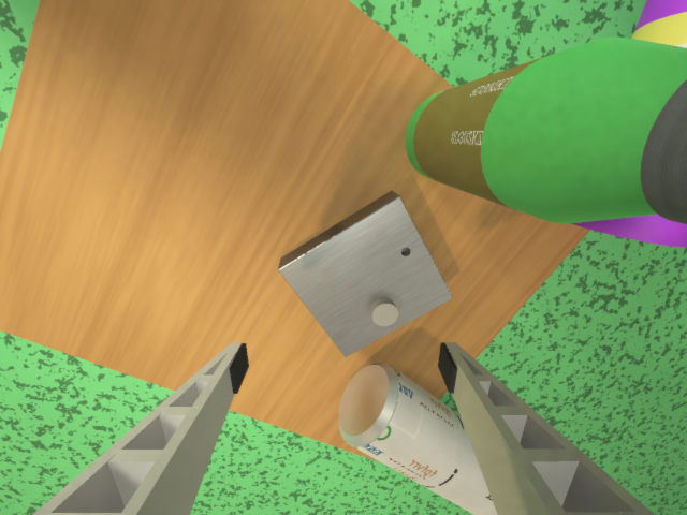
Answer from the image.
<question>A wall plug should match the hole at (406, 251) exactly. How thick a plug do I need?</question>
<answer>approx. 0.5 centimetres</answer>
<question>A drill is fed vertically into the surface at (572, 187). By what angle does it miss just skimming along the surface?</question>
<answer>approx. 20°</answer>
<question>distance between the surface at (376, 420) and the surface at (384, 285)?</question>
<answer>approx. 7.6 centimetres</answer>
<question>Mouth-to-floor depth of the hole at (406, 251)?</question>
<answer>approx. 0.7 centimetres</answer>
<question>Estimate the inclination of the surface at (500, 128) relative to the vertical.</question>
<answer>approx. 0°</answer>
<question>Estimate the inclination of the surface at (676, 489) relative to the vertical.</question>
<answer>approx. 90°</answer>
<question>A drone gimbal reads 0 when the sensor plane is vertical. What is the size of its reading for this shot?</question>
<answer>approx. 68°</answer>
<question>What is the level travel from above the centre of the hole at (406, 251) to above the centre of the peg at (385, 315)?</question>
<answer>approx. 3.8 centimetres</answer>
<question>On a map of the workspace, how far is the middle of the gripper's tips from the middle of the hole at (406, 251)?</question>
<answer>approx. 4.7 centimetres</answer>
